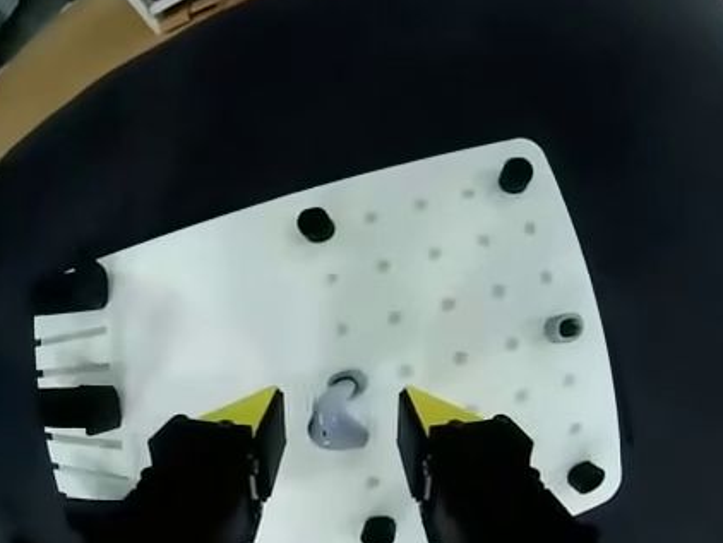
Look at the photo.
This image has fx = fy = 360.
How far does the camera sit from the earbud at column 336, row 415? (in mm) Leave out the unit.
98
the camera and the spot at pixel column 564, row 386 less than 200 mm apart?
Yes
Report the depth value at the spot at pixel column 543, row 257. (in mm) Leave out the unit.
128
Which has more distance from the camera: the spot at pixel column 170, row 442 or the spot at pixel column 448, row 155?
spot at pixel column 448, row 155
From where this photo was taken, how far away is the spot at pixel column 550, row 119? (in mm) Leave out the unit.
145
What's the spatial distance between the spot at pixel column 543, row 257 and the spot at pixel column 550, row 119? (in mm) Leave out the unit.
72
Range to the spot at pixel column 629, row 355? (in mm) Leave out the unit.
118
